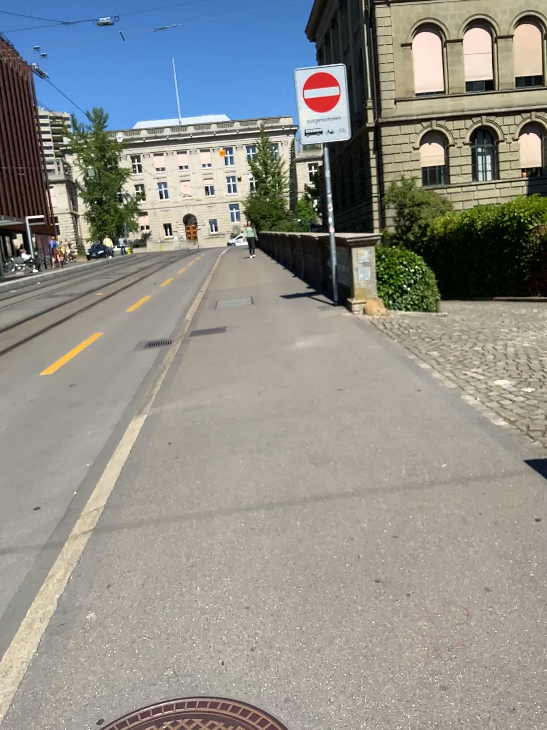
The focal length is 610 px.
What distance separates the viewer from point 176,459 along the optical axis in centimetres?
380

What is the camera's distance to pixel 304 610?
221 cm

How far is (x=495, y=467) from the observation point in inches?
127

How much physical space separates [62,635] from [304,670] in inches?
36.8

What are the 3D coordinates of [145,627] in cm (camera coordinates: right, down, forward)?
(-47, 96, 223)

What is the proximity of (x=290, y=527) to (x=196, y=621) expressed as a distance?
0.71 metres

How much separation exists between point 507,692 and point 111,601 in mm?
1469

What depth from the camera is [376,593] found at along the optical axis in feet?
7.40

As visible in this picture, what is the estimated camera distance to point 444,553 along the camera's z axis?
2.46 m

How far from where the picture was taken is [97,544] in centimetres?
287

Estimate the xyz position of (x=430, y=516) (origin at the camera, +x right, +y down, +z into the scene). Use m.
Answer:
(0.71, 0.70, 2.77)

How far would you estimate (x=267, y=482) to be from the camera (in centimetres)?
333

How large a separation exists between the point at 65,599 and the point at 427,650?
1.45m

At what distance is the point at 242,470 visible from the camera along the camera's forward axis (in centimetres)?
353

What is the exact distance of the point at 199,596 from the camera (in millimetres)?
2375

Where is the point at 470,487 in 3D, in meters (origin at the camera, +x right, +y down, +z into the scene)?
(0.97, 0.62, 3.04)
